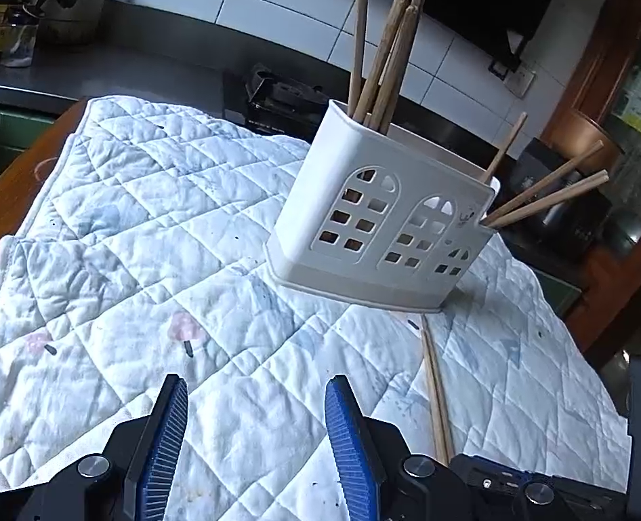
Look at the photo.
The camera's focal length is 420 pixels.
Need to know if the spot at pixel (62, 386) is further from the camera than the spot at pixel (495, 500). Write 1 for yes and 0 for no. -> 1
In three-dimensional space, how far apart are the spot at pixel (495, 500) and the spot at pixel (62, 386), in cm? Round it. -> 21 centimetres.
What is the depth value of the spot at pixel (495, 123), in cm? Round it. -> 132 centimetres.
For this image, determine the depth of the spot at pixel (346, 301). Answer in cm. Round it. -> 36 centimetres.
Camera-to-spot at pixel (236, 93) range, in cm? Round it. -> 86 centimetres.
From this vantage point, how far off is the spot at pixel (293, 403), in cm? Round it. -> 25 centimetres.
Estimate the distance from the camera to the spot at pixel (319, 346). Answer in cm. Round it. -> 30 centimetres.
